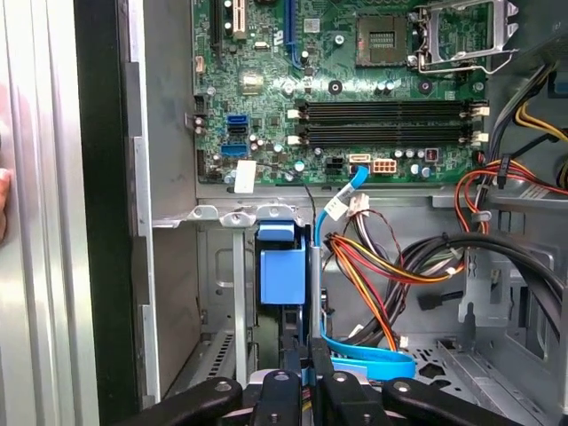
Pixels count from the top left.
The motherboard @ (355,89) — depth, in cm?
about 29.3 cm
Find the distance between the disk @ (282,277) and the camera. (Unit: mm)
about 167 mm
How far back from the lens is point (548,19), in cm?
about 22.9 cm
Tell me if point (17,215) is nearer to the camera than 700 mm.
yep
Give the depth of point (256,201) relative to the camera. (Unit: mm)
about 315 mm
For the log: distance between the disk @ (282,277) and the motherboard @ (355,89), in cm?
about 19.5 cm
